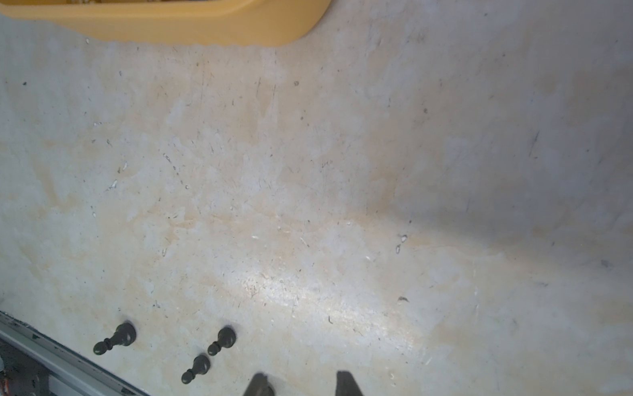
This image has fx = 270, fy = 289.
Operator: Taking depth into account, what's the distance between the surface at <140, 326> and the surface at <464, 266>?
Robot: roughly 284 millimetres
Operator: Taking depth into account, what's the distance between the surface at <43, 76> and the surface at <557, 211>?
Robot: roughly 420 millimetres
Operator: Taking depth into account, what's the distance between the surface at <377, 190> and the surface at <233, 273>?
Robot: roughly 126 millimetres
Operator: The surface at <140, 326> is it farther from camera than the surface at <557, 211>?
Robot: yes
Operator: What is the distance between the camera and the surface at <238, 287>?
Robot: roughly 209 millimetres
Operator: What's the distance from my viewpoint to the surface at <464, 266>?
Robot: roughly 160 millimetres
